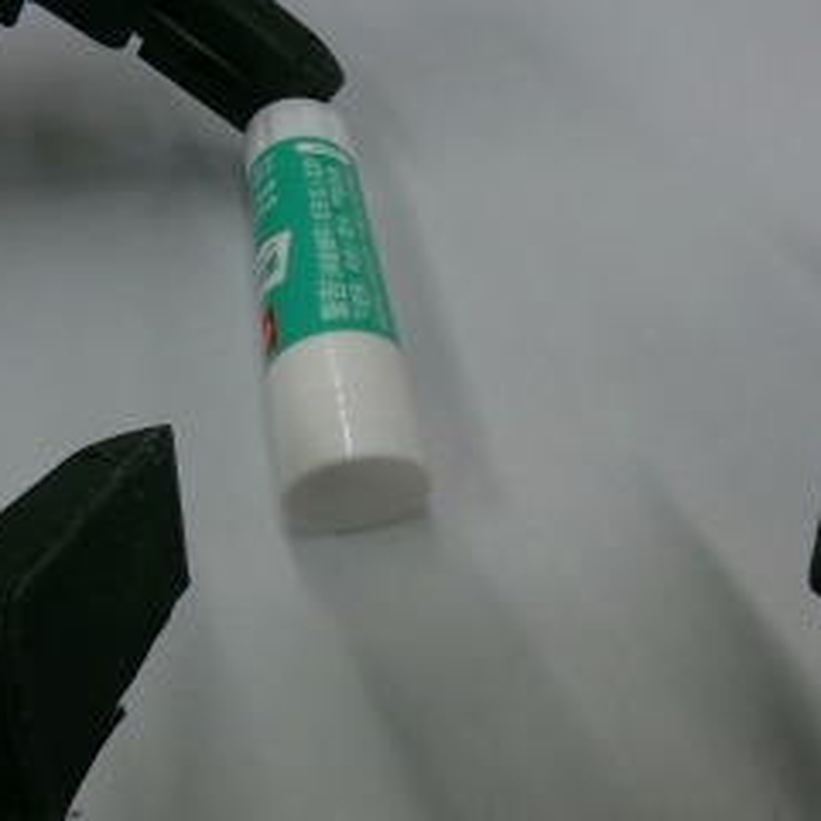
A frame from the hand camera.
Is the glue stick at column 336, row 391 more than 1 centimeter in width?
Answer:
yes
How far away from the viewer does the glue stick at column 336, row 391 sit?
Answer:
12.2 centimeters
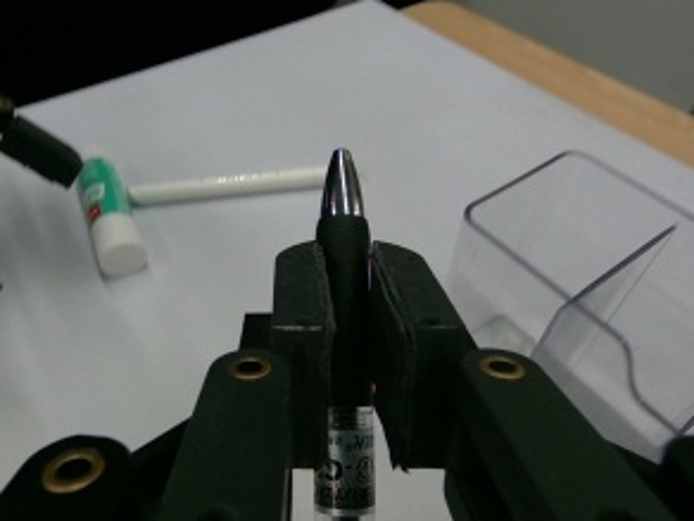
How far away from the viewer does the glue stick at column 122, row 255 sit?
Answer:
27.8 centimeters
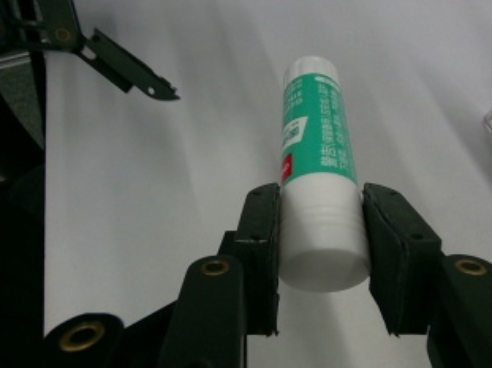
How far away from the viewer does the glue stick at column 325, row 259 sit?
Answer:
7.7 centimeters
